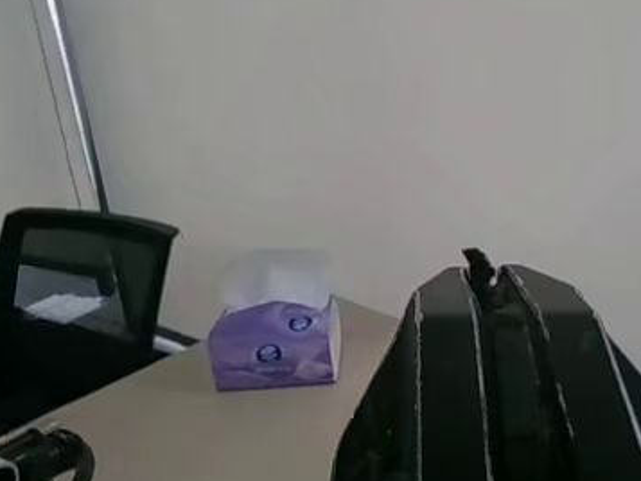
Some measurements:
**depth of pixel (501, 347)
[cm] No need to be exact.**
~7 centimeters

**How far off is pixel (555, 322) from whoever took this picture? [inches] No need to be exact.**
~3 inches

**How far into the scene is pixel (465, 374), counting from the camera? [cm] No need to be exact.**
~7 centimeters

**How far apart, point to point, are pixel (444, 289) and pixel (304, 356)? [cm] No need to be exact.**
~60 centimeters

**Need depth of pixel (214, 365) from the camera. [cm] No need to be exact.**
~70 centimeters

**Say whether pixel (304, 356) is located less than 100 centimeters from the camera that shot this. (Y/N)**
Y

